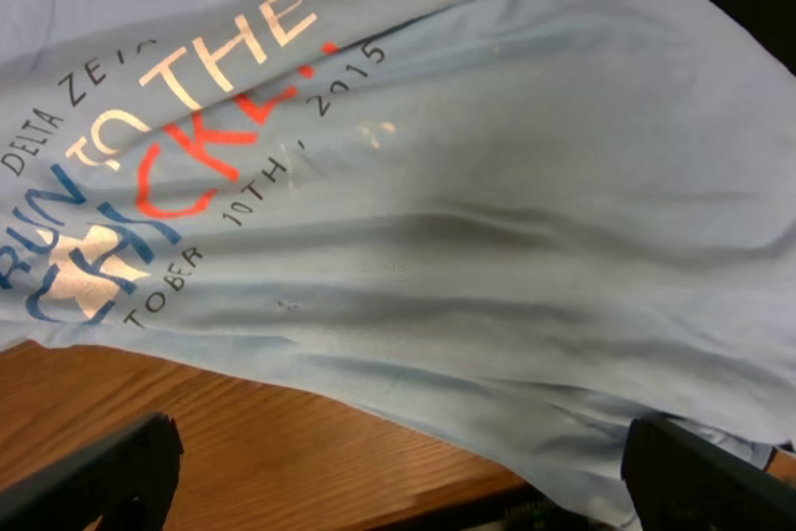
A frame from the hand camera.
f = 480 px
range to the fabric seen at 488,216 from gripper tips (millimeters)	216
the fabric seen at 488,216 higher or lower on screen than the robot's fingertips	higher
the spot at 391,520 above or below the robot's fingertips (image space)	below
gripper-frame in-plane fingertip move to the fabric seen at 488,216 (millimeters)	52 right and 24 down
